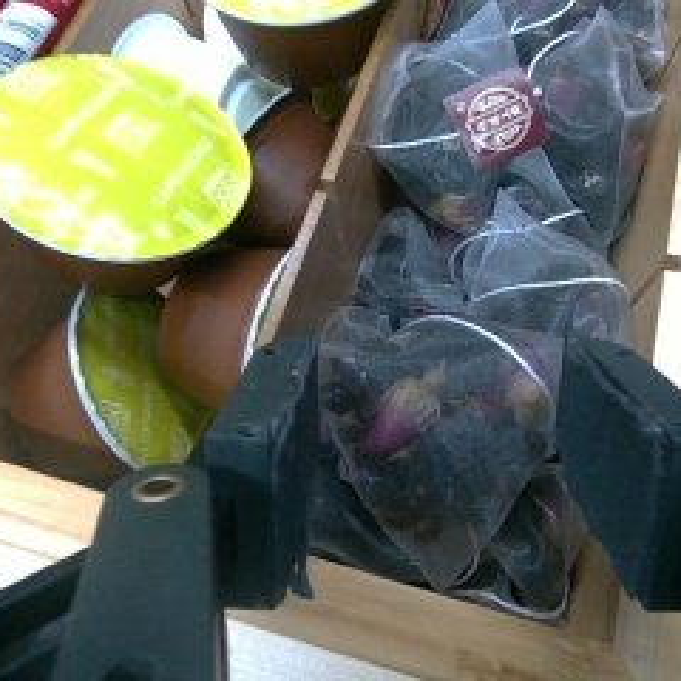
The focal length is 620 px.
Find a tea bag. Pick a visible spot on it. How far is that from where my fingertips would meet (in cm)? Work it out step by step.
Where the fingertips would meet: pixel (433, 376), depth ≈ 11.2 cm
Tea bag: pixel (438, 387), depth ≈ 11.4 cm
Forward = object depth − fingertip depth = 11.4 − 11.2 = 0.2 cm
Right of the fingertips ≈ 0.1 cm
Down from the fingertips ≈ 0.2 cm
Straight-line distance = √(forward² + right² + down²) = √(0.2² + 0.1² + 0.2²) = 0.3 cm
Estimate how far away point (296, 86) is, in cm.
15.3
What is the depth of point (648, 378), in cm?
7.8
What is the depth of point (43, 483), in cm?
10.3
